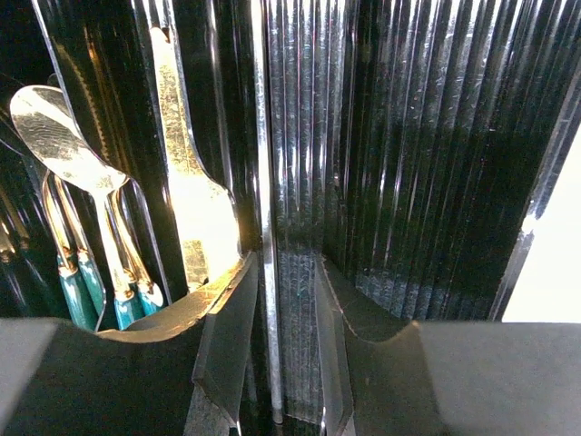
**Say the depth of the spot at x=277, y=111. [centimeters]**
About 12.1 cm.

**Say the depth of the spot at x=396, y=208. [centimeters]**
About 12.9 cm.

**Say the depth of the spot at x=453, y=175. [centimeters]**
About 11.7 cm.

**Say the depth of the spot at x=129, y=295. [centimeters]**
About 17.7 cm.

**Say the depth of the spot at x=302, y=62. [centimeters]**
About 11.0 cm.

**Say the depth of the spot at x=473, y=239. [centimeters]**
About 12.6 cm.

